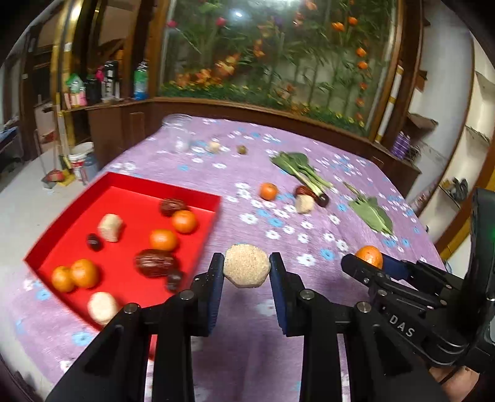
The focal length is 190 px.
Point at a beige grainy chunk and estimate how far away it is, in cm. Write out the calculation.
Pixel: (246, 265)
Opposite edges: (246, 244), (246, 287)
Span in the image = 287 − 244 = 43 px
True span ≈ 2.7 cm
Distance = focal length × true span ÷ span in the image = 190 × 2.7 ÷ 43 = 11.9 cm
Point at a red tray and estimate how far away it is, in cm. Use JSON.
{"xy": [129, 197], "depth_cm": 28.8}
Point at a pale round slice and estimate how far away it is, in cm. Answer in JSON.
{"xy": [104, 307], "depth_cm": 12.2}
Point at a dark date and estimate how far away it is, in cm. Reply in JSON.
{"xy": [153, 263], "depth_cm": 18.3}
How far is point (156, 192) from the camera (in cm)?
29.3
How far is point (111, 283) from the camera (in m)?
0.171
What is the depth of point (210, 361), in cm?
13.6
